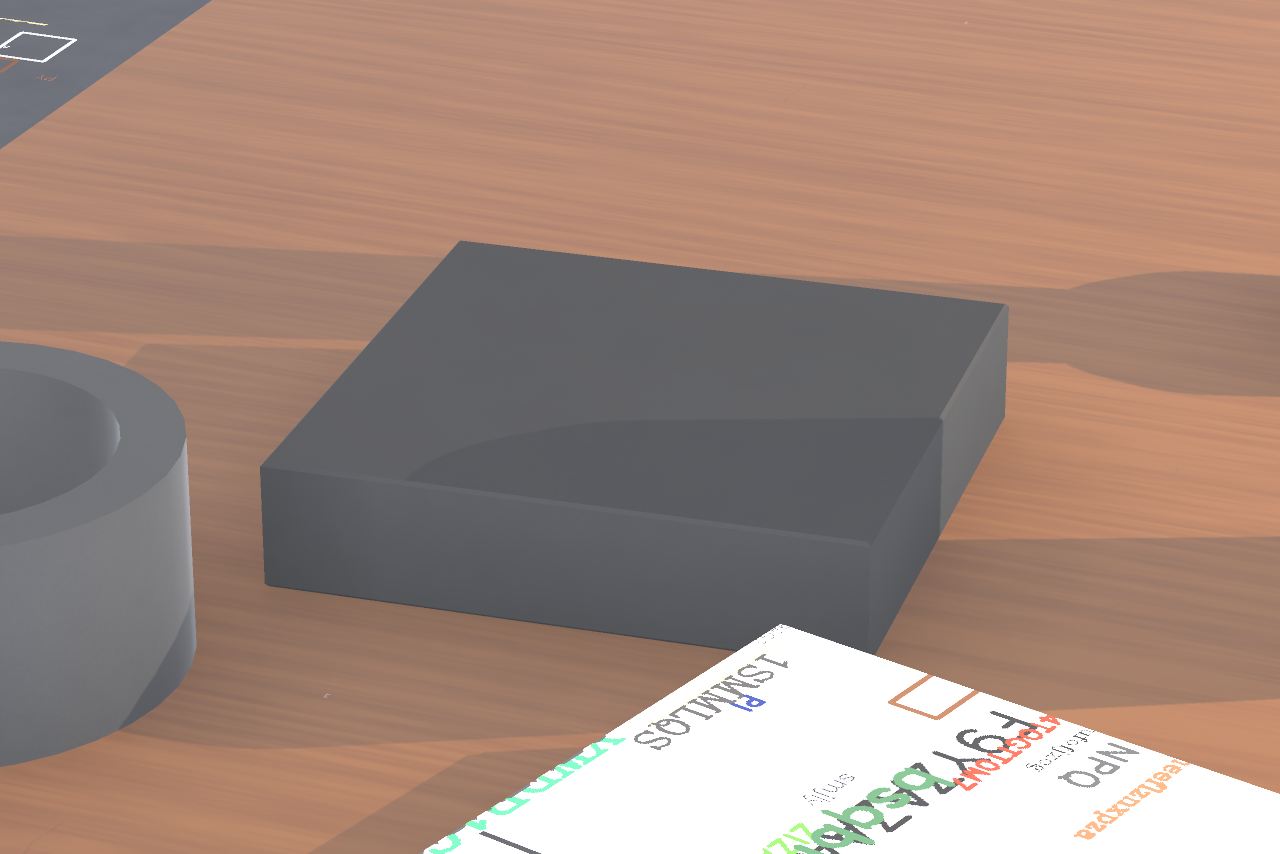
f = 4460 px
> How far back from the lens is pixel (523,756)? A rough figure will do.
about 884mm
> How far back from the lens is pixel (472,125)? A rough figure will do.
about 1198mm
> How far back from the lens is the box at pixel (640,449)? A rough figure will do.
about 944mm
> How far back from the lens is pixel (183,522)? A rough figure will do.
about 904mm
